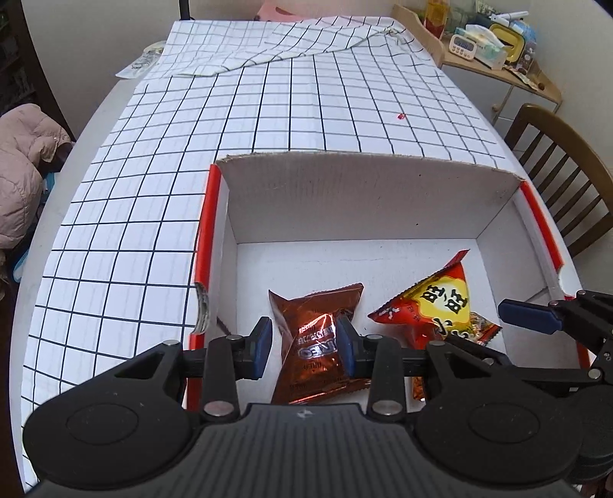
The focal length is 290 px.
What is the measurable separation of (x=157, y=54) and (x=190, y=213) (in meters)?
0.573

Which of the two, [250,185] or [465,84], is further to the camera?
[465,84]

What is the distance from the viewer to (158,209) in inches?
11.81

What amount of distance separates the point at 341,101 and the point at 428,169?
284 millimetres

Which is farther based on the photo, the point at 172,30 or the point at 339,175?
the point at 172,30

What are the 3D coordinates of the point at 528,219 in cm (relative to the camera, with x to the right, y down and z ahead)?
(20.9, -3.3, 20.3)

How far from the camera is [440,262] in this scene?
282 mm

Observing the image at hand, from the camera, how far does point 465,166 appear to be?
0.204 meters

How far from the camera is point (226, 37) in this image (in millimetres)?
542

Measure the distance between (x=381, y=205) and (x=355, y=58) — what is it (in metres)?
0.488

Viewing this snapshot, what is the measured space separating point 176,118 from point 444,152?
41.9 cm

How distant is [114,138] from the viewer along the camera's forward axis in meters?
0.367

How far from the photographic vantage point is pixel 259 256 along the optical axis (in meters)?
0.275

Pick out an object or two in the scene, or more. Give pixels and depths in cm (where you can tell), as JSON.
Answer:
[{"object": "black grid", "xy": [268, 115], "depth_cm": 39.2}, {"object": "brown Oreo packet", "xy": [318, 356], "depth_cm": 18.7}, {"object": "cluttered side shelf", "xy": [494, 42]}, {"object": "wooden chair", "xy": [591, 168]}]

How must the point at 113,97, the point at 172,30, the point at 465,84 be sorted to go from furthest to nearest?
the point at 465,84 → the point at 172,30 → the point at 113,97

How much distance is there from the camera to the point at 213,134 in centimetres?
36.7

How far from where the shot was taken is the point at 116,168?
0.333 m

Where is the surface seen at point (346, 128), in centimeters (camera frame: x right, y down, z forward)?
(6.2, -18.4, 38.5)
